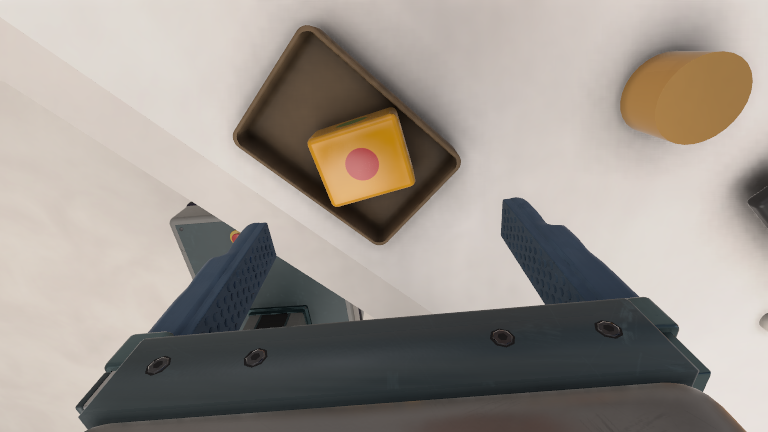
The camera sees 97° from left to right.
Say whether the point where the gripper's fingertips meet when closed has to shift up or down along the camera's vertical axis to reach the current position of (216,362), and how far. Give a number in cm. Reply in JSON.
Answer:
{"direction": "down", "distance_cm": 2.4}

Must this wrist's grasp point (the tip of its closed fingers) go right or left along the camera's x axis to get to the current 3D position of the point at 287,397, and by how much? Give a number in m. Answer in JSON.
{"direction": "left", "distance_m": 0.018}

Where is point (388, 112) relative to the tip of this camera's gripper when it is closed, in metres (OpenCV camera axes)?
(0.002, -0.071, 0.047)

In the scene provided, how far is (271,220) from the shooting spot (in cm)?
27.6

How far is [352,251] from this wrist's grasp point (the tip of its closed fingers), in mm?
129

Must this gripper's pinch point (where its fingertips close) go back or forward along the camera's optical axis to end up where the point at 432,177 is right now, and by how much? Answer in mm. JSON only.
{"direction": "forward", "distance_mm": 87}

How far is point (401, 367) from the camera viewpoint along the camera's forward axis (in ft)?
0.21

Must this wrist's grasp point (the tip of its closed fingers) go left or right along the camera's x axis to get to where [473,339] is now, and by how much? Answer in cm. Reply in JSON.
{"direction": "right", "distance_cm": 1.7}

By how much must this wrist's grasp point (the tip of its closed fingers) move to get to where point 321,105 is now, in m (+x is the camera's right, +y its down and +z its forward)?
(-0.044, -0.082, 0.069)

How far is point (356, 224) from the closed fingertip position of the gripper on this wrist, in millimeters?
92

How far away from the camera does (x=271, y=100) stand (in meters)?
0.23

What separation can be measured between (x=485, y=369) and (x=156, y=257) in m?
1.45

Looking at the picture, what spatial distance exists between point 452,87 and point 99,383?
0.23 metres

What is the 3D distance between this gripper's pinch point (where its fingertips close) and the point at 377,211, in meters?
0.10

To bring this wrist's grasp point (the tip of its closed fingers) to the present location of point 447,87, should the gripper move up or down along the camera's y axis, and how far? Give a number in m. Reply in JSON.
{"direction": "up", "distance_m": 0.093}

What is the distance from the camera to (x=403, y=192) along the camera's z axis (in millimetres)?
260

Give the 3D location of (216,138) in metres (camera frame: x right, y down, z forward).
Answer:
(-0.122, -0.057, 0.247)

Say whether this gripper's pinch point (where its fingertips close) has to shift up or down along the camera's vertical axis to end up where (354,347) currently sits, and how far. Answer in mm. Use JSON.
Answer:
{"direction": "down", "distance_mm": 21}

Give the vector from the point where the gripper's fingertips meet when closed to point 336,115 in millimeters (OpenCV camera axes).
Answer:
(-34, -76, 71)

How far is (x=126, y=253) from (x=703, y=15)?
1543 millimetres
